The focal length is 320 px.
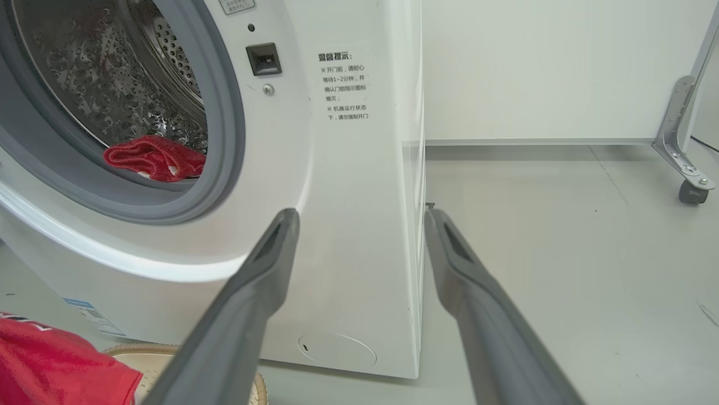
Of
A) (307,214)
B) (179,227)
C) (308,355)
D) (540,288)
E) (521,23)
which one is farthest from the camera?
(521,23)

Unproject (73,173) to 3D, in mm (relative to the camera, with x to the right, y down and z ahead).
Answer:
(-325, -32, 346)

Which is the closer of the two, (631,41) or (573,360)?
(573,360)

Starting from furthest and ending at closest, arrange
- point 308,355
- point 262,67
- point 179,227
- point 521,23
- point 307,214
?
point 521,23 > point 308,355 > point 179,227 > point 307,214 > point 262,67

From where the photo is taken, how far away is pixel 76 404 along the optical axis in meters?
0.21

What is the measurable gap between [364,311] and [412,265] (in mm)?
86

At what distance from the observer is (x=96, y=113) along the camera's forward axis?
434mm

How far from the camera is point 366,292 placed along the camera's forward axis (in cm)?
34.0

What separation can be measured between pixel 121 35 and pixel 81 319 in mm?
560

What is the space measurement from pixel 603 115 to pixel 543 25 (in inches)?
10.63

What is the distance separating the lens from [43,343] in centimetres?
21.5

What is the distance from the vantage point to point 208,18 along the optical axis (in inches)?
8.08

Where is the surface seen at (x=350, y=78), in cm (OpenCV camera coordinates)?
(-0.5, -7.7, 19.9)

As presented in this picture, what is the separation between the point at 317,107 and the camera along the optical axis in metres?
0.21

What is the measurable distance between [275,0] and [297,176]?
0.437ft

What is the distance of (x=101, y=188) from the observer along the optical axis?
0.35m

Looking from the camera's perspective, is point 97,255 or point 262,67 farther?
point 97,255

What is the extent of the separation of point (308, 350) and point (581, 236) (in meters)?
0.57

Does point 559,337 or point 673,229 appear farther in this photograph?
point 673,229

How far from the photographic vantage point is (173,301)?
42.1 cm

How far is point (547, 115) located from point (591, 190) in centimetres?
20.1

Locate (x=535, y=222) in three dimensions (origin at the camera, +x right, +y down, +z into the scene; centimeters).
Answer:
(37.4, 4.2, 69.7)

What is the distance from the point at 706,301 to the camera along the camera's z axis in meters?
0.51
